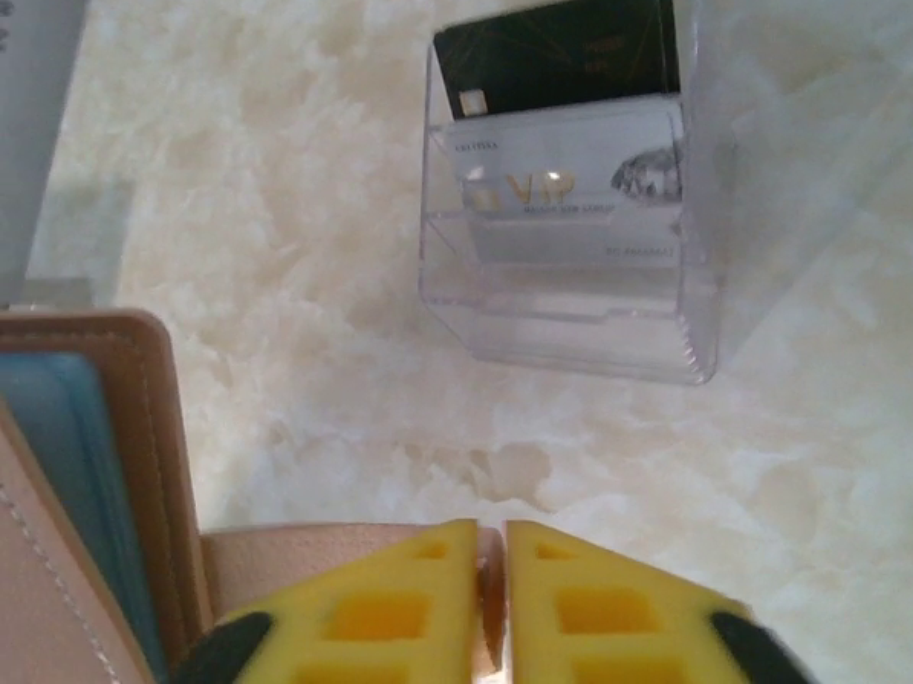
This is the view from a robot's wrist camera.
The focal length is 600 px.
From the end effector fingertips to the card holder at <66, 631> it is 2 inches.
